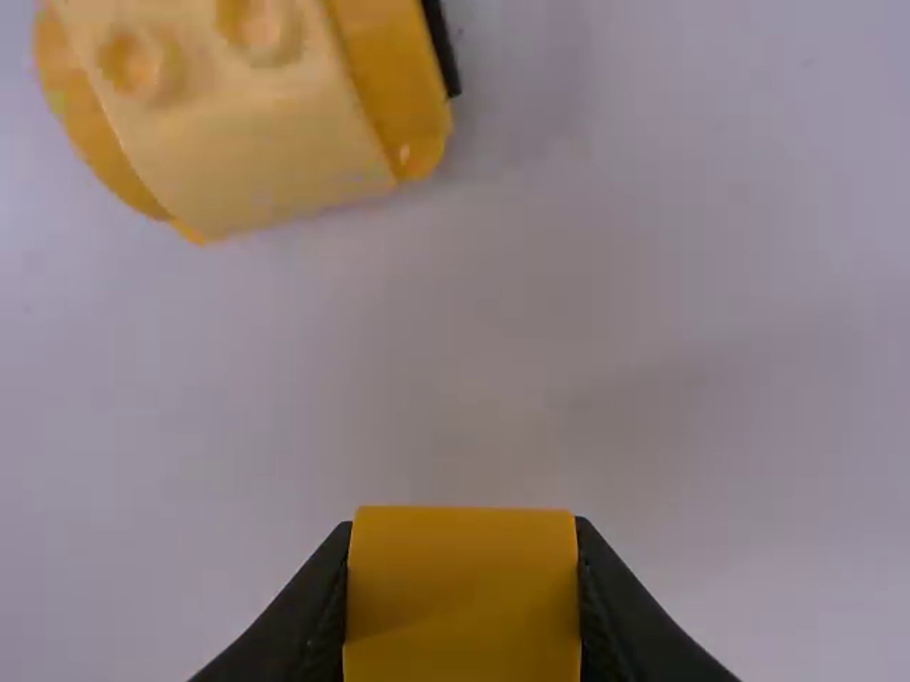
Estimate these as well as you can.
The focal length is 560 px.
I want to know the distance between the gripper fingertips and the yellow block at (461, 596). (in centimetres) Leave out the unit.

1.8

